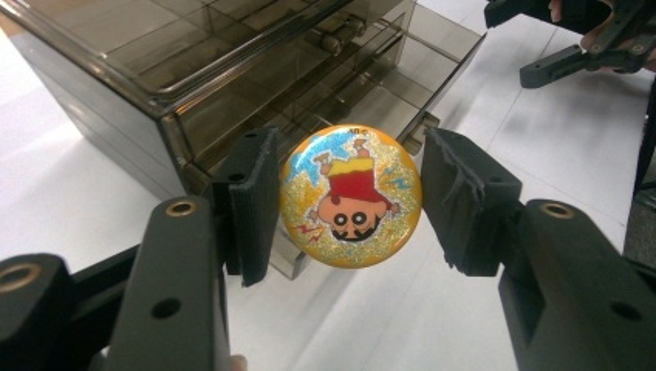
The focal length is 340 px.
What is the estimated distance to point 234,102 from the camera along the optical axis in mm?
151

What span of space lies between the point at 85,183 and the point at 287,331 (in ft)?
0.54

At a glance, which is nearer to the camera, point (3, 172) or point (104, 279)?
point (104, 279)

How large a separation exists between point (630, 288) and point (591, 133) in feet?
1.00

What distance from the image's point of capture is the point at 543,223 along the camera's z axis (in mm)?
70

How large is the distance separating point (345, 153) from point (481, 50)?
0.33m

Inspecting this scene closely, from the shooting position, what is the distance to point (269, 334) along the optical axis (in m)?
0.18

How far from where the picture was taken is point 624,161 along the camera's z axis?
0.906 feet

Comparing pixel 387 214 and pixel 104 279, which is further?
pixel 387 214

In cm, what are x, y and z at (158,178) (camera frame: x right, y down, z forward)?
(-8.7, -0.4, 17.2)

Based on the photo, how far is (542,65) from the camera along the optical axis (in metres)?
0.25

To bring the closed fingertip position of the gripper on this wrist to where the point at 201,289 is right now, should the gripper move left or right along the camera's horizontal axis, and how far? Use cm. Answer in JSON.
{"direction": "left", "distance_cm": 2.6}

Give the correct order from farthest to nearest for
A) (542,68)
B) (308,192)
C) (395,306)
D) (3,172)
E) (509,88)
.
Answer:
(509,88) → (542,68) → (3,172) → (395,306) → (308,192)

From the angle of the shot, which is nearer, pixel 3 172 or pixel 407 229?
pixel 407 229

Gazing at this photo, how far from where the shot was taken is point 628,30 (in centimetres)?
23.5

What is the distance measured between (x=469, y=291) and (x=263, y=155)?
0.17 meters

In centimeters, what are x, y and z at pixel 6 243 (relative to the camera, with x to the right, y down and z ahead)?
(-18.6, 3.3, 19.3)

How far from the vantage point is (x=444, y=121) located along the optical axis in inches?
11.19

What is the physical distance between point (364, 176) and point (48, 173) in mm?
235

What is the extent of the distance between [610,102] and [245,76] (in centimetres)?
35.5

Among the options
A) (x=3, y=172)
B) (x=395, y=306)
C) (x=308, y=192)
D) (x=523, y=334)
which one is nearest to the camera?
(x=523, y=334)

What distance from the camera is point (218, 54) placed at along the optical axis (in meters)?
0.14

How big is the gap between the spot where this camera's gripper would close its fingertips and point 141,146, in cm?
9.9

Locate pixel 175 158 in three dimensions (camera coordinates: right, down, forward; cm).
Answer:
(-6.2, -1.1, 13.5)

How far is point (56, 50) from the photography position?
13.7 cm

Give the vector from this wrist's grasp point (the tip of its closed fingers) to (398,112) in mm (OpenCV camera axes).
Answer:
(54, -57, 171)

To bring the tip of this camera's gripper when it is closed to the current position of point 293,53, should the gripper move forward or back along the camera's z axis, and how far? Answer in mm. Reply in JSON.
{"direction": "forward", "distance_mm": 65}
